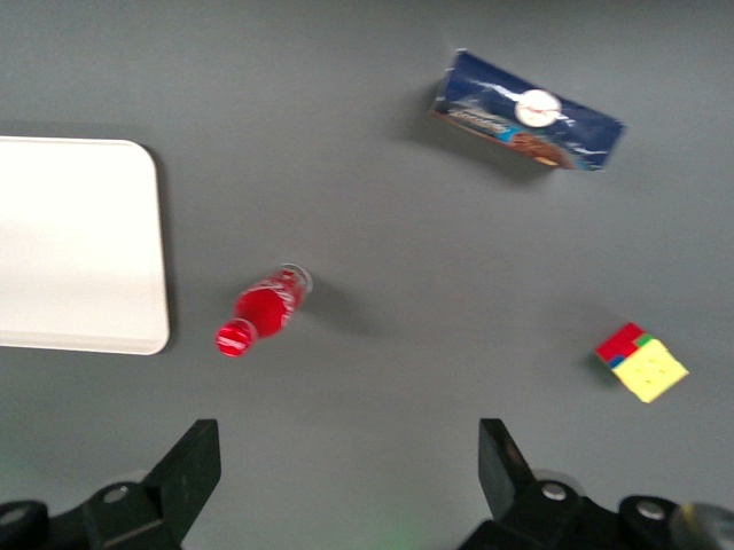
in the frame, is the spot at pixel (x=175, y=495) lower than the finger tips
yes
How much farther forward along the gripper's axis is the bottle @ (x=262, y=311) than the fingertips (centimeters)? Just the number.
25.8
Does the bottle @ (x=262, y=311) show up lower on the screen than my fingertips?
no
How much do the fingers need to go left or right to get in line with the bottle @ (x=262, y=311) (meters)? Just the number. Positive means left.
0.095
